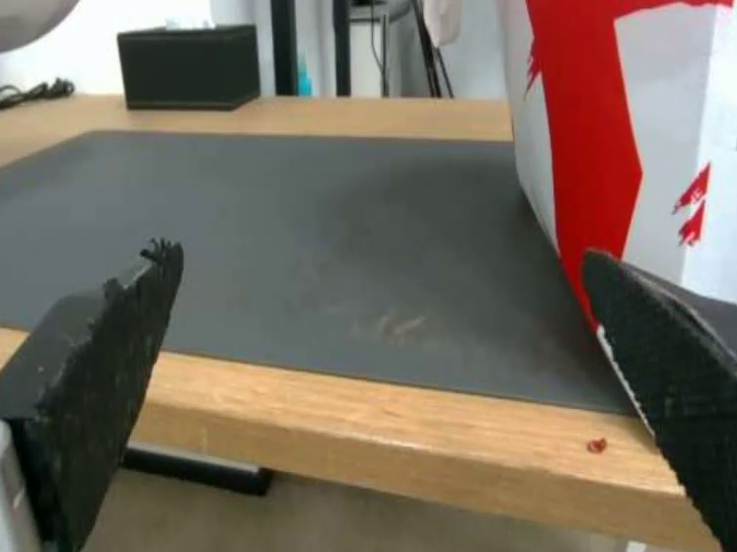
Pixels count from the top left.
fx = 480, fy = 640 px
Question: Please report the distance between the lens and the red side panel at [600, 62].
Answer: Somewhere near 21.0 cm.

Question: What's the distance from my viewpoint to the black tissue box at [188, 66]?
Answer: Somewhere near 76.7 cm.

Question: Please determine how far apart the red side panel at [600, 62] and pixel [19, 548] are.
Answer: It's about 22.9 cm.

Question: Judging by depth only, is pixel [358, 274] nearer to the viewer than pixel [197, 523]? Reply YES or NO.
Answer: YES

Question: How far is pixel [197, 523] located from the black tissue box at [188, 66]?
Answer: About 84.9 cm apart.

Question: How far is pixel [150, 271] away from pixel [53, 260]?
Answer: Just about 33.1 cm.

